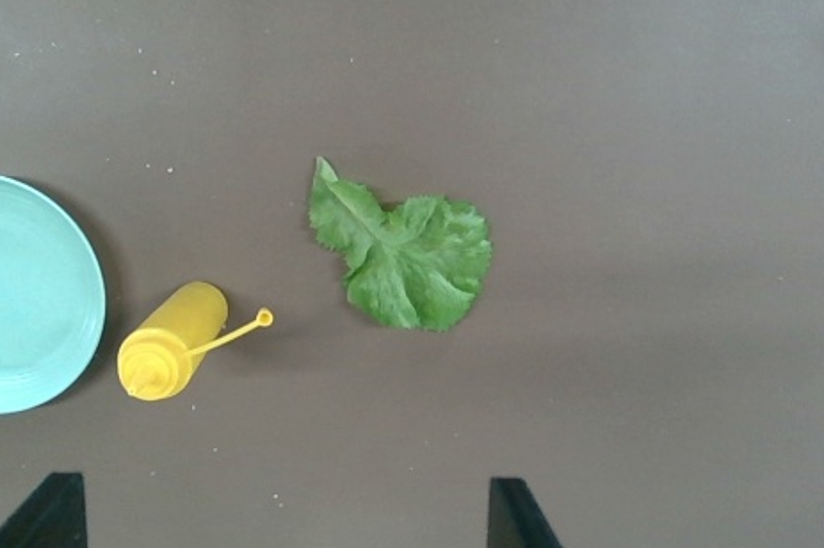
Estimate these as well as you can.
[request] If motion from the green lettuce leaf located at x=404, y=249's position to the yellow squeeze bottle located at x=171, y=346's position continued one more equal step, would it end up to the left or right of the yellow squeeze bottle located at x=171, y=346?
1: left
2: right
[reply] 1
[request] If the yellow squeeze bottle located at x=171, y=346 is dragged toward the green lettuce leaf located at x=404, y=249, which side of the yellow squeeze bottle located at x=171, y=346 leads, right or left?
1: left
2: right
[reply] 2
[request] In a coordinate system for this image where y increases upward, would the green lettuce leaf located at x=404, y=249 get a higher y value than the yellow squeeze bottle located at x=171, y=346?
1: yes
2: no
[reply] 1
